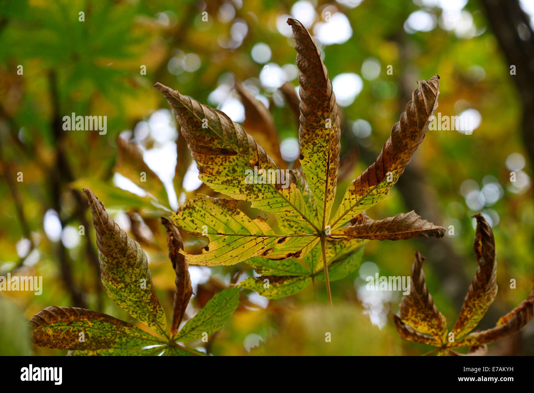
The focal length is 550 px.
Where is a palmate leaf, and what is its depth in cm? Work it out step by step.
Pixel: (302, 183)
Edge pixels: (172, 215), (420, 142)
Size in pixels = √((420 − 172)² + (215 − 142)²) = 259 px
Physical size ≈ 17.9 cm
Distance from the camera = focal length × physical size ÷ size in pixels = 550 × 17.9 ÷ 259 = 38.0 cm
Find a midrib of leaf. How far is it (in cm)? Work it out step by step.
Pixel: (247, 160)
Edge pixels: (169, 90), (319, 232)
Size in pixels = √((319 − 169)² + (232 − 90)²) = 207 px
Physical size ≈ 15.0 cm
Distance from the camera = focal length × physical size ÷ size in pixels = 550 × 15.0 ÷ 207 = 39.9 cm
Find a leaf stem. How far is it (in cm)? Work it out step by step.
Pixel: (325, 268)
Edge pixels: (322, 233), (330, 307)
Size in pixels = √((330 − 322)² + (307 − 233)²) = 74 px
Physical size ≈ 5.5 cm
Distance from the camera = focal length × physical size ÷ size in pixels = 550 × 5.5 ÷ 74 = 40.9 cm
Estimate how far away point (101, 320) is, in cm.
39.7
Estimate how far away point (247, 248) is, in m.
0.389
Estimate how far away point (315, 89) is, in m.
0.357
